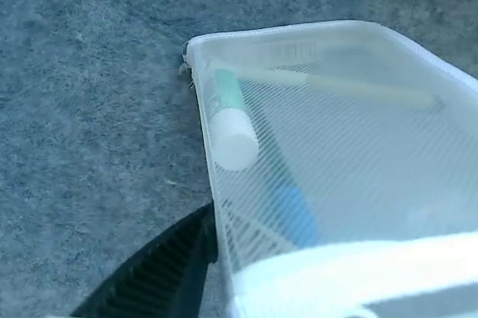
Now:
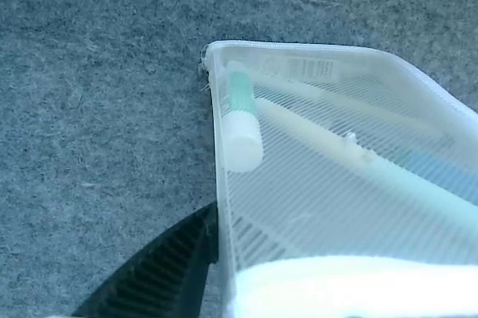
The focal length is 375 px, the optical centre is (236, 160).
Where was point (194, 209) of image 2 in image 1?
hidden
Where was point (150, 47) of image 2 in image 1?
hidden
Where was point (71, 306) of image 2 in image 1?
hidden
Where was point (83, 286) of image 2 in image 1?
hidden
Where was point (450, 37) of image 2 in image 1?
out of view
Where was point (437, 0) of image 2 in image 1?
out of view
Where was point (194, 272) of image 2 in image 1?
on the gripper
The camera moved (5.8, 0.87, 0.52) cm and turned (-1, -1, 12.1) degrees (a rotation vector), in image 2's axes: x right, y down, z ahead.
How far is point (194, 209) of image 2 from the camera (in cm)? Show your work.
Match in image 1: hidden, so can't triangulate
Depth ≈ 29.1 cm
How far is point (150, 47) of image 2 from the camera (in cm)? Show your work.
Match in image 1: hidden, so can't triangulate
Depth ≈ 26.9 cm
